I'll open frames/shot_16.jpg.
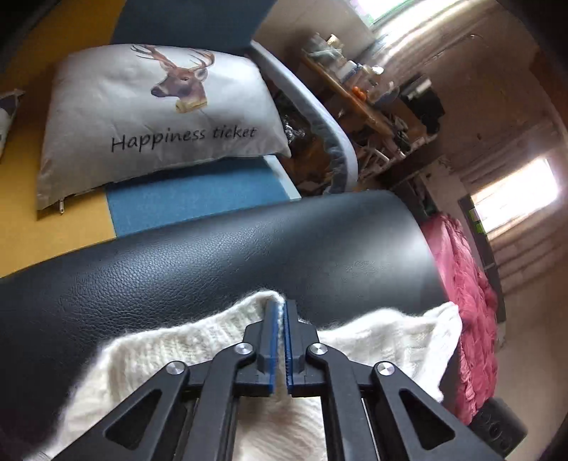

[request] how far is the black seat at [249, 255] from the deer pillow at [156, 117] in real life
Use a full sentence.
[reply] Taking depth into account, the deer pillow at [156, 117] and the black seat at [249, 255] are 26.5 cm apart.
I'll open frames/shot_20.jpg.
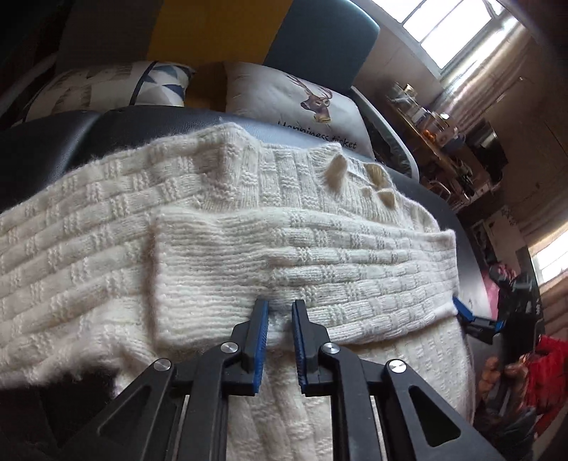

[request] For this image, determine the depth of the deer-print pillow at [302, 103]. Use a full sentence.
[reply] The deer-print pillow at [302, 103] is at a depth of 49.1 cm.
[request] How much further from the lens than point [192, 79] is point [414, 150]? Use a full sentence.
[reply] The depth of point [414, 150] exceeds that of point [192, 79] by 43.1 cm.
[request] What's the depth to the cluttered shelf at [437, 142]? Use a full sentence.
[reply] The depth of the cluttered shelf at [437, 142] is 99.5 cm.
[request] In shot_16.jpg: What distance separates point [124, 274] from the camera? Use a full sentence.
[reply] Point [124, 274] sits 10.0 cm from the camera.
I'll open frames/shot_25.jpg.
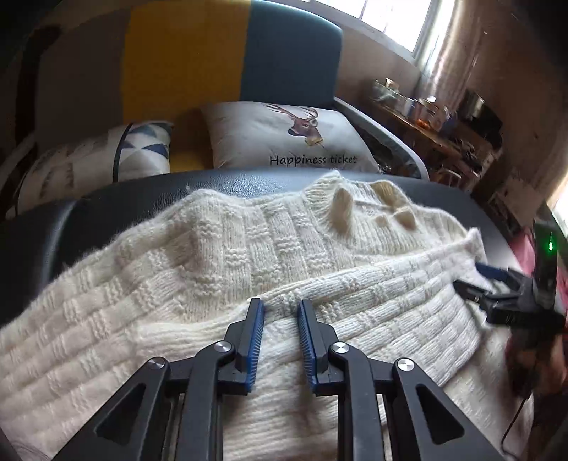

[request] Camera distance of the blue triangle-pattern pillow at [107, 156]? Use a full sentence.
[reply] The blue triangle-pattern pillow at [107, 156] has a depth from the camera of 34.8 cm.
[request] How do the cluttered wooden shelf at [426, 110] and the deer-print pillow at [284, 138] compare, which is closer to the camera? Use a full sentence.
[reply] For the cluttered wooden shelf at [426, 110] versus the deer-print pillow at [284, 138], closer to the camera is the deer-print pillow.
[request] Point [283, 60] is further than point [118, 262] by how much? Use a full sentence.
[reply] Along the depth axis, point [283, 60] lies beyond point [118, 262] by 39.1 cm.
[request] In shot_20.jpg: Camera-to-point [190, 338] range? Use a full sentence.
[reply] The depth of point [190, 338] is 10.3 cm.
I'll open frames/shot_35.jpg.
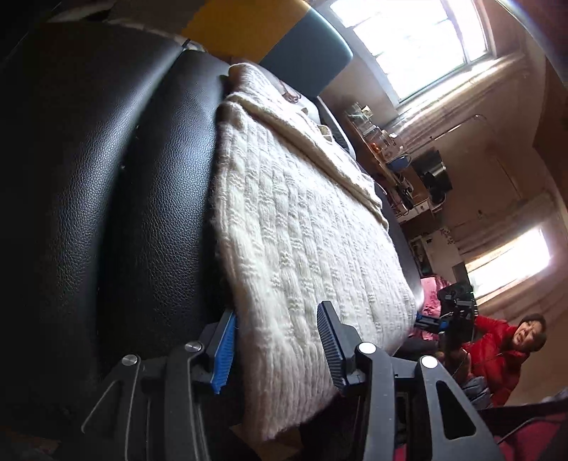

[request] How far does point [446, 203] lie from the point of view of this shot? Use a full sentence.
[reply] Seen from the camera, point [446, 203] lies at a depth of 221.4 cm.
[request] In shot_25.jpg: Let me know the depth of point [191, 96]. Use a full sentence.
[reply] The camera's distance to point [191, 96] comes out to 50.4 cm.
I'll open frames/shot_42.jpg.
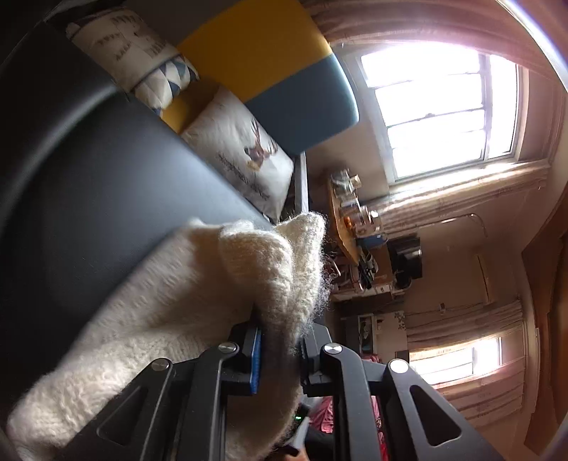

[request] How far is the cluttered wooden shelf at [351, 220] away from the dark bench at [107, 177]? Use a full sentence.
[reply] Between the cluttered wooden shelf at [351, 220] and the dark bench at [107, 177], the distance is 136.9 cm.
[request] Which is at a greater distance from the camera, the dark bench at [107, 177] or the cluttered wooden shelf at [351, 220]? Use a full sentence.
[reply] Of the pair the dark bench at [107, 177] and the cluttered wooden shelf at [351, 220], the one farther out is the cluttered wooden shelf.
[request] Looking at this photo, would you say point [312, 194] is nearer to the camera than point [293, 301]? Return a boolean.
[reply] False
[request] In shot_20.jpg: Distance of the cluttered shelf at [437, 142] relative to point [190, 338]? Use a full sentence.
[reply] The cluttered shelf at [437, 142] lies at a distance from point [190, 338] of about 153.8 cm.
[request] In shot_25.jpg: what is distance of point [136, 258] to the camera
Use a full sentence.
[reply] Along the camera's viewing axis, point [136, 258] is 13.6 cm out.
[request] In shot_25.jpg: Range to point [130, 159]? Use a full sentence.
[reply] The camera's distance to point [130, 159] comes out to 36.7 cm.
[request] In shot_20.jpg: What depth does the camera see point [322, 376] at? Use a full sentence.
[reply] The scene depth at point [322, 376] is 7.0 cm.
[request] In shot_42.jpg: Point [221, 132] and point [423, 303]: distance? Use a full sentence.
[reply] Point [221, 132] and point [423, 303] sit about 283.7 cm from each other.
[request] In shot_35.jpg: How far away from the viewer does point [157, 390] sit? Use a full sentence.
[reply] The distance from the camera to point [157, 390] is 6.1 cm.
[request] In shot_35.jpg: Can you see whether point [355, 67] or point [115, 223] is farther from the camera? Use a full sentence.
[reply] Of point [355, 67] and point [115, 223], the one sitting further away is point [355, 67].
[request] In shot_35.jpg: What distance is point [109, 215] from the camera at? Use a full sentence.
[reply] Seen from the camera, point [109, 215] lies at a depth of 11.1 cm.
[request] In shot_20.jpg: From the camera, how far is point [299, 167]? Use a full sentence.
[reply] The scene depth at point [299, 167] is 20.2 cm.
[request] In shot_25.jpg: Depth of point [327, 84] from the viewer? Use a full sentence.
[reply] The distance between the lens and point [327, 84] is 63.6 cm.
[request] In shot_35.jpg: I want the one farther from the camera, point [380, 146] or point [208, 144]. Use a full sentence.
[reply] Of point [380, 146] and point [208, 144], the one with the larger depth is point [380, 146].
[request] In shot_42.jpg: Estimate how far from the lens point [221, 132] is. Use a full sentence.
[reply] From the lens, point [221, 132] is about 60.2 cm away.
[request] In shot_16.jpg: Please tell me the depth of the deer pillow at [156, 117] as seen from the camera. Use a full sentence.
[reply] The deer pillow at [156, 117] has a depth from the camera of 24.2 cm.
